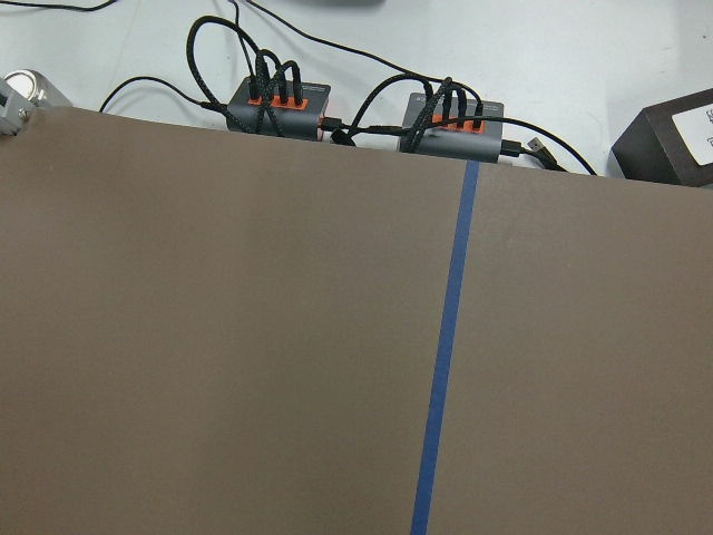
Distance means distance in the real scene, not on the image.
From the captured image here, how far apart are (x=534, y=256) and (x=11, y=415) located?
0.40 meters

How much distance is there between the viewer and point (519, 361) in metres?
0.36

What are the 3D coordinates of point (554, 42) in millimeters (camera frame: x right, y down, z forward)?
(210, -237, 546)

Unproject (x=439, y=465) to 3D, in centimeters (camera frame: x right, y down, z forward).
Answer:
(5.5, 13.3, 34.3)

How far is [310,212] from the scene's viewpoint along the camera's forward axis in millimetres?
399

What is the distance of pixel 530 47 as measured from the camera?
1.791ft

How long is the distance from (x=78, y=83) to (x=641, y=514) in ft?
2.17

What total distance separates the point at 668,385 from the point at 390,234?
0.715 feet

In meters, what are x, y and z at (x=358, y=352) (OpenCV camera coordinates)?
(0.001, 0.062, 0.367)

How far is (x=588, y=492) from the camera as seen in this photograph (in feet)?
1.09

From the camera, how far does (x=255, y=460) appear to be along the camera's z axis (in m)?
0.35

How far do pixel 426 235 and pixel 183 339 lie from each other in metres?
0.20

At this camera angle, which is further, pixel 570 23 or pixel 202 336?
pixel 570 23

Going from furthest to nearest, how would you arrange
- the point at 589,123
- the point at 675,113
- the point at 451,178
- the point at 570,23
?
the point at 570,23 → the point at 589,123 → the point at 675,113 → the point at 451,178

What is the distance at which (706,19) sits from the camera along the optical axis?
0.54 m

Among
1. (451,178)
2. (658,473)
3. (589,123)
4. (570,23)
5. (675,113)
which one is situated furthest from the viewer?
(570,23)

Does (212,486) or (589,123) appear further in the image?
(589,123)

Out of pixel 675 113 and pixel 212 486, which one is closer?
pixel 212 486

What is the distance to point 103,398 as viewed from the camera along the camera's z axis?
37.0 centimetres

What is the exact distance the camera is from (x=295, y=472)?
34.8 centimetres

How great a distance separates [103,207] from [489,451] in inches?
13.57

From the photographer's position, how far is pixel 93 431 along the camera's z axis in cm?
36.4

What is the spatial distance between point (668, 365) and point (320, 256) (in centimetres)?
25.5
